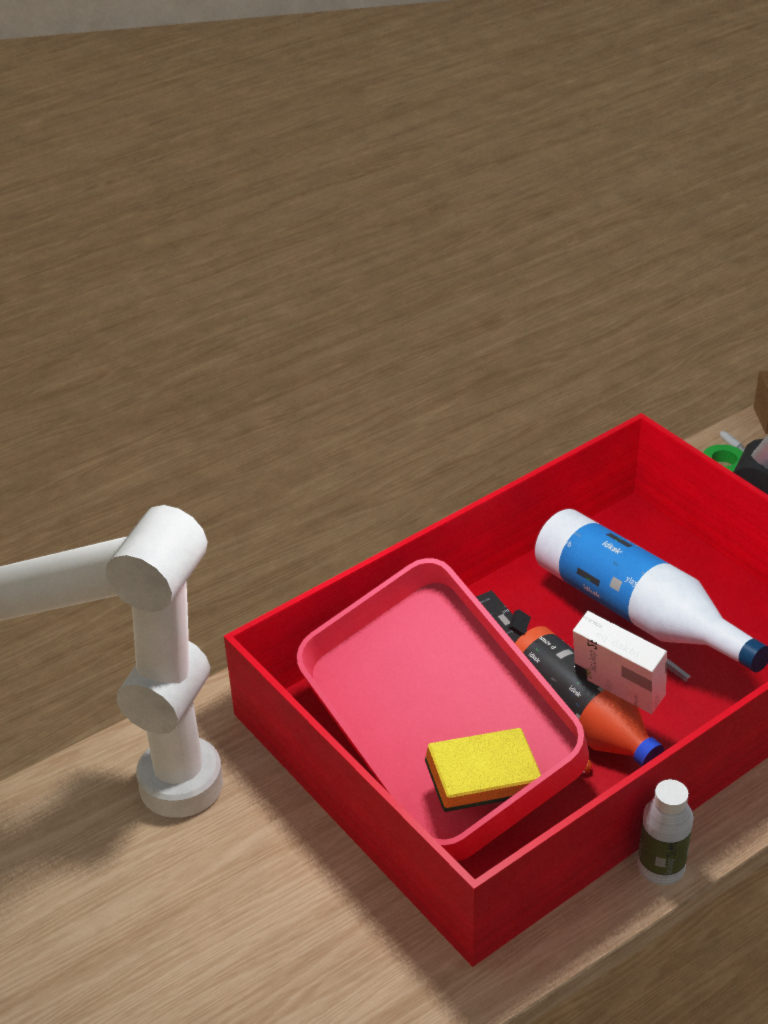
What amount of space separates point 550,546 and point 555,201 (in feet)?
7.477

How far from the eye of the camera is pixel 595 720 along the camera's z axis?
1566mm

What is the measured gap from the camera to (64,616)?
2.756 metres

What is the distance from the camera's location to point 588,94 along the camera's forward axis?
14.092 feet

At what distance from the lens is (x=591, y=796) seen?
1.562 metres

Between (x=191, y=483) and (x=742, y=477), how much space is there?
1.482 meters

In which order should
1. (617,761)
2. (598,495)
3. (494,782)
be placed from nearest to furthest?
(494,782) → (617,761) → (598,495)

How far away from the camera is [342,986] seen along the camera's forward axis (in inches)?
55.40

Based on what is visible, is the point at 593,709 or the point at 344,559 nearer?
the point at 593,709

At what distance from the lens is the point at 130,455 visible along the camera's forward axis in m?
3.107

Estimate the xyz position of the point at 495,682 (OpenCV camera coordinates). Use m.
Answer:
(0.115, 0.176, 1.593)

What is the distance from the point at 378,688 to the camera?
1.618 metres

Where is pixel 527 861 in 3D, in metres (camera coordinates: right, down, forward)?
(0.128, 0.313, 1.378)

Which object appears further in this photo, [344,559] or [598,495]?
[344,559]

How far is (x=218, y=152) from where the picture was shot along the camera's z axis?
4.092m

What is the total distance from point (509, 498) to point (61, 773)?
1.910 feet

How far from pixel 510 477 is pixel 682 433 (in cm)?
37.8
